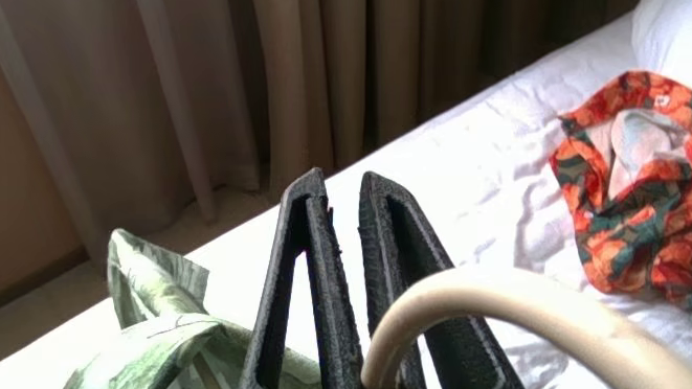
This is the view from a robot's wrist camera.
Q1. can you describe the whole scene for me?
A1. a black gripper points out over a bed with rumpled white bedding, and a curved beige tube or cable arcs across the front. a crumpled orange and green floral fabric lies on the right, and a pale green patterned fabric is bunched up at the lower left. long brownish curtains hang down to the floor behind the bed.

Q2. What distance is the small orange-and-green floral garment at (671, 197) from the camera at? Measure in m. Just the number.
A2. 0.89

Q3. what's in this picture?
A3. a black two-fingered gripper is held over a white-covered bed with a bright orange-and-green floral cloth on one side and a pale green leafy-print cloth on the other.

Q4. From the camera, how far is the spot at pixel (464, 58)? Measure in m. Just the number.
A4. 2.08

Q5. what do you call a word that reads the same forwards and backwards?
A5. it's called a palindrome.

